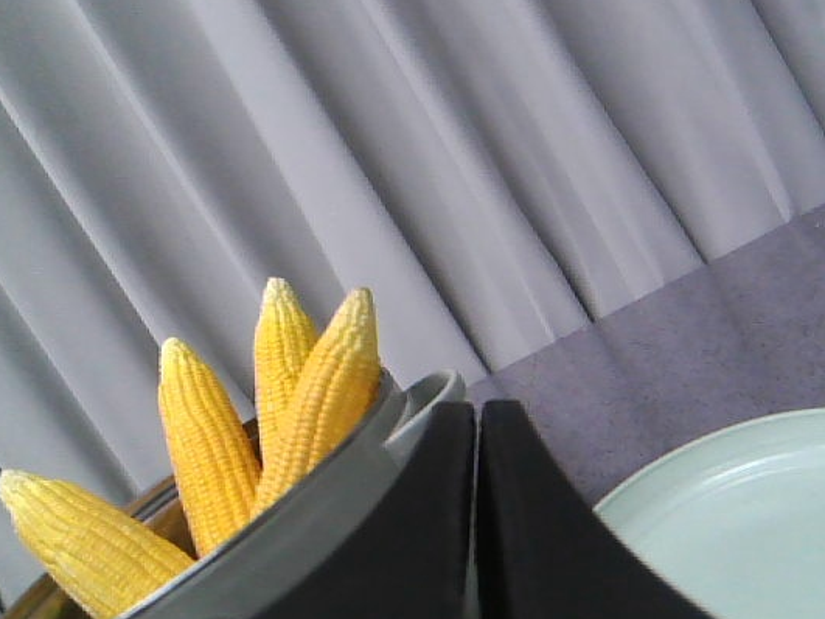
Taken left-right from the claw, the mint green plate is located 14.4 cm right.
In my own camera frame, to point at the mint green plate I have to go down.
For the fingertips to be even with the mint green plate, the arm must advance 16.2 cm.
